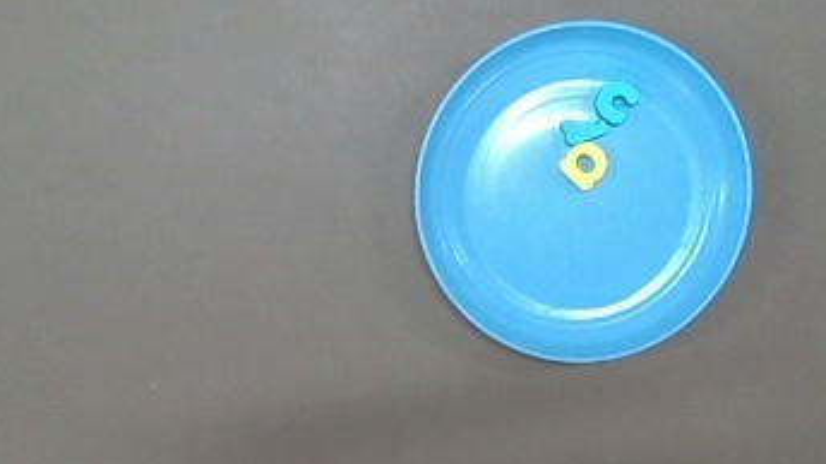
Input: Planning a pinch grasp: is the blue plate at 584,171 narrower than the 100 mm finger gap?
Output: No.
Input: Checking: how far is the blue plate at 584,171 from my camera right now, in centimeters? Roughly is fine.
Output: That's 55 cm.
